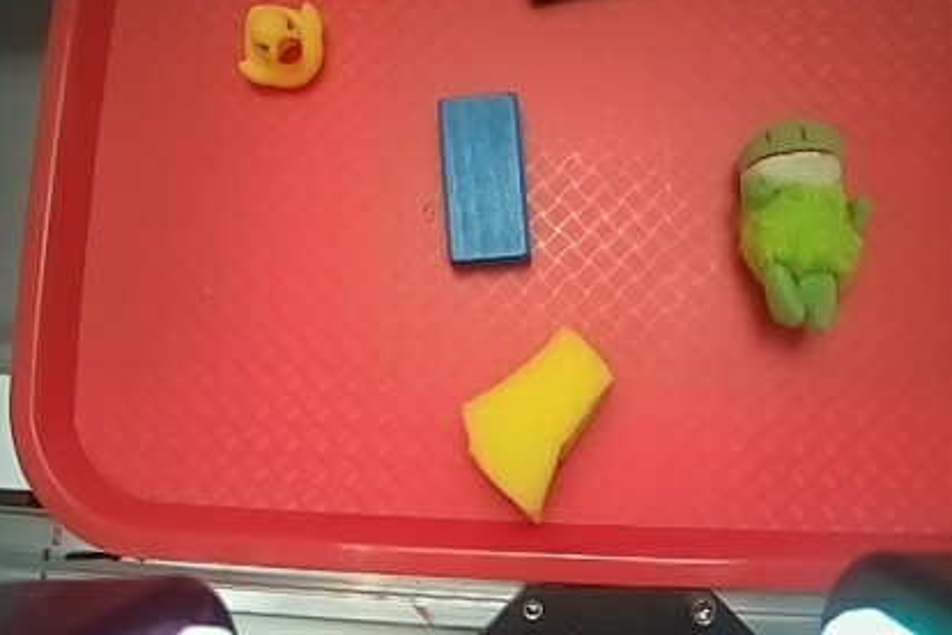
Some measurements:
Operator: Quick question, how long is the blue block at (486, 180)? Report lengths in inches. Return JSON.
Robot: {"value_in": 2.5}
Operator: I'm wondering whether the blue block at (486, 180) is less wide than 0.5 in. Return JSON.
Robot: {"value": false}
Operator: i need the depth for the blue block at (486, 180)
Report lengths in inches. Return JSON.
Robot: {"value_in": 11.1}
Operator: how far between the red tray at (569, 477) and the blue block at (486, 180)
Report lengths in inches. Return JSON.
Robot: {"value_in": 4.5}
